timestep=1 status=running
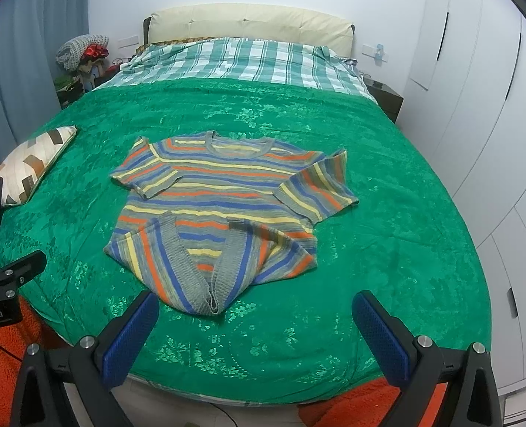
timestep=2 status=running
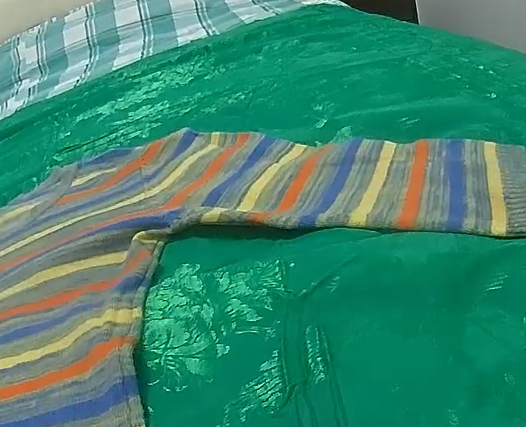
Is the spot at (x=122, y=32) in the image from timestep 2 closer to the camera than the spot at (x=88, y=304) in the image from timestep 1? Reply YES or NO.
NO
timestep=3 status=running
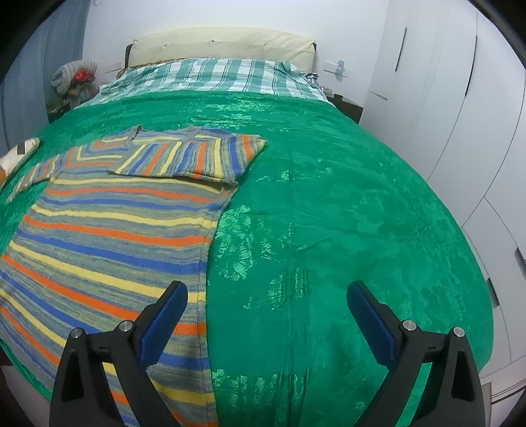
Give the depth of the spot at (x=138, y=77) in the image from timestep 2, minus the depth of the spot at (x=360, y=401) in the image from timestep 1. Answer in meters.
0.602 meters
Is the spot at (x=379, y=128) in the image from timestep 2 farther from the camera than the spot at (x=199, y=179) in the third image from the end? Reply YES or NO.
NO
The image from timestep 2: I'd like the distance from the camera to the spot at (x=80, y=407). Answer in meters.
about 0.192 meters
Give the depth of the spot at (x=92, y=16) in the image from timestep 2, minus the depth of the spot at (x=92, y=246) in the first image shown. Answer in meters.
1.093 meters
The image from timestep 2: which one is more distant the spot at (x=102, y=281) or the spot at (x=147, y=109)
the spot at (x=147, y=109)
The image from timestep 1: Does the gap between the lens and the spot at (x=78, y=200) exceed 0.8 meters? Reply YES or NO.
NO
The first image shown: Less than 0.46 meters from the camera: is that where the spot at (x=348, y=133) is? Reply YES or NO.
NO
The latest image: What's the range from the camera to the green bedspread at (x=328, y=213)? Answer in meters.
about 0.244 meters
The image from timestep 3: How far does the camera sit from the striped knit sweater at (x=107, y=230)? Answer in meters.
about 0.173 meters
